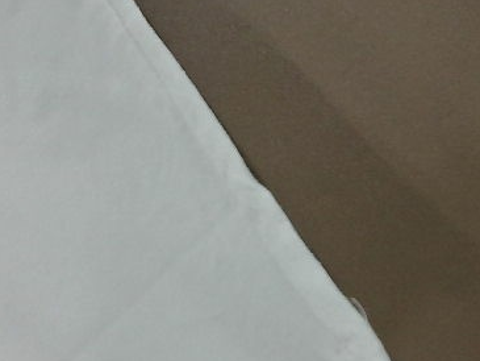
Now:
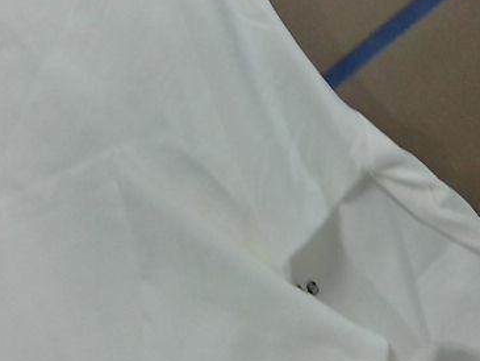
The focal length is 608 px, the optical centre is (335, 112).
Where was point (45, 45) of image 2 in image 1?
out of view
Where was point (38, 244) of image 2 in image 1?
out of view
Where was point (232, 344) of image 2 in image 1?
out of view
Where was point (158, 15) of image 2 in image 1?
out of view
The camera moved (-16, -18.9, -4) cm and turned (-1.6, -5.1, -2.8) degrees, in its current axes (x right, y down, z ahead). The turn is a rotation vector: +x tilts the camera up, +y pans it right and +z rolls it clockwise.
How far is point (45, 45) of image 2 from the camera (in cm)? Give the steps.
Same point in image 1: out of view, so can't triangulate
Depth by eye ≈ 35.5 cm
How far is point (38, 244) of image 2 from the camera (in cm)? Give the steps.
Same point in image 1: out of view, so can't triangulate
Depth by eye ≈ 34.0 cm
